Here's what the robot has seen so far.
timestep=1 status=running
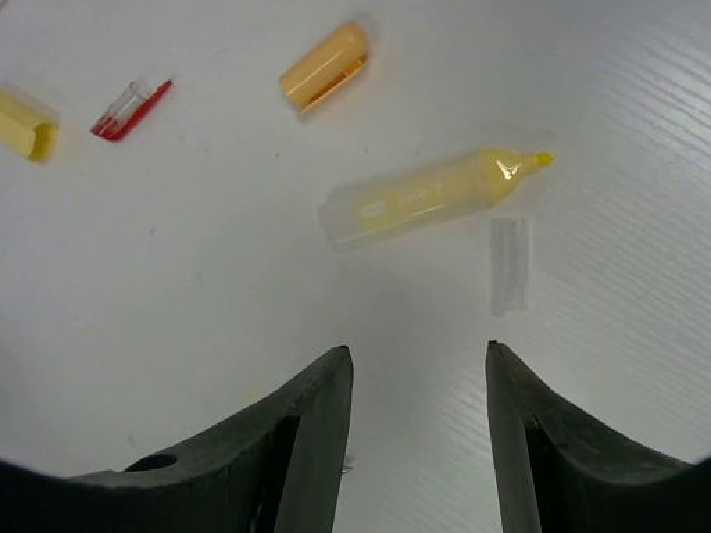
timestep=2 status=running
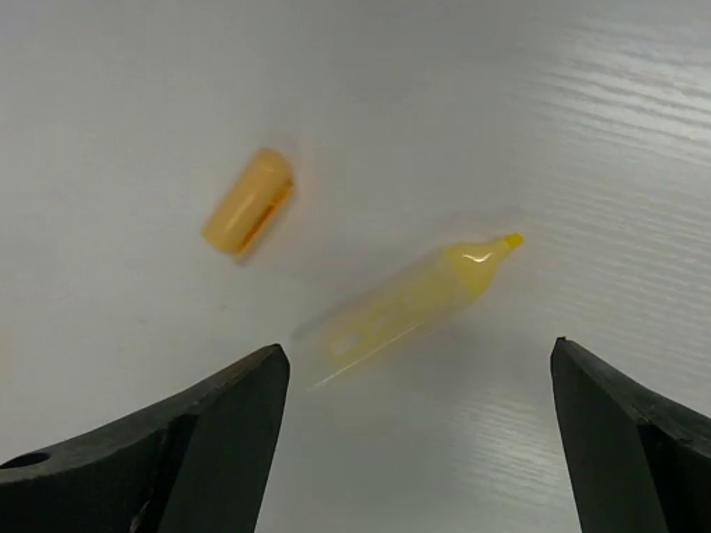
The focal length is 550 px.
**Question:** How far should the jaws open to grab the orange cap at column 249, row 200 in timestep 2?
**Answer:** 2.1 cm

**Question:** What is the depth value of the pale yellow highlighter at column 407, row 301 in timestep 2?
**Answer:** 20.8 cm

